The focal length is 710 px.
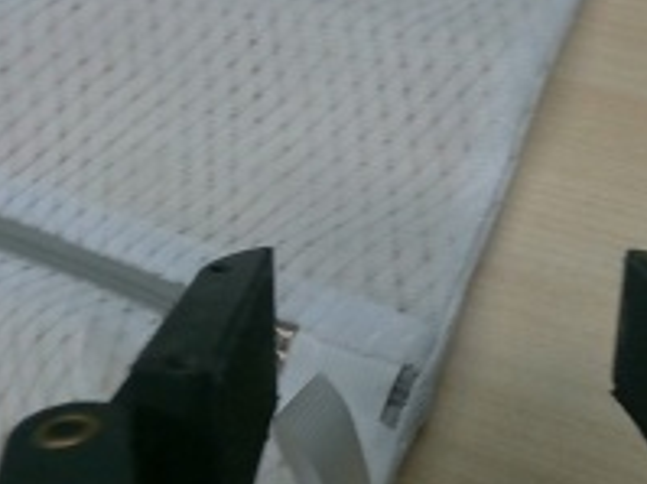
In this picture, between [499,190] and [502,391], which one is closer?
[502,391]

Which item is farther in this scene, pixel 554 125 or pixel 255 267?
pixel 554 125

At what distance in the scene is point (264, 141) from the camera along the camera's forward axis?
0.18 metres

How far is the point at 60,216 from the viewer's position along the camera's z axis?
0.18 meters

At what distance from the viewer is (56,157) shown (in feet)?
0.60

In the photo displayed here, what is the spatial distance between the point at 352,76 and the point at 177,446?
0.13 metres

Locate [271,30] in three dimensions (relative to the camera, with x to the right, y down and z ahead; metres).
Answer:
(-0.013, -0.057, 0.192)

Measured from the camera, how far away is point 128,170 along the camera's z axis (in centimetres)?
18.0

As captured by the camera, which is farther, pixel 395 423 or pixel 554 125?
pixel 554 125

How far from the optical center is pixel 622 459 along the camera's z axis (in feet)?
0.44

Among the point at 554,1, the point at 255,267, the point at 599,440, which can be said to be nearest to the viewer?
the point at 255,267

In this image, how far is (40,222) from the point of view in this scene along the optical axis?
176mm

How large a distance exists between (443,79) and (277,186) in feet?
0.16

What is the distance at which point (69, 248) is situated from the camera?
0.17m

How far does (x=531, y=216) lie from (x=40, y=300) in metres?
0.11

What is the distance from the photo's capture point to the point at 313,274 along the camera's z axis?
15.9 centimetres

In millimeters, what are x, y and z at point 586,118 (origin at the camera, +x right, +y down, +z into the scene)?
(65, -31, 171)

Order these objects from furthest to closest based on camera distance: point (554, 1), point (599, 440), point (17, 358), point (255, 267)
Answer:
point (554, 1) > point (17, 358) > point (599, 440) > point (255, 267)

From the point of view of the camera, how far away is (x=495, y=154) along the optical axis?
0.550ft

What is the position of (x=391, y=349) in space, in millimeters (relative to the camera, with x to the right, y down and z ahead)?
(14, 22, 146)

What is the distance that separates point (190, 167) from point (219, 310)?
10.0 cm

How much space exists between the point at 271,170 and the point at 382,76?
3.8 cm

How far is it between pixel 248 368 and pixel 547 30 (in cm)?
13.8
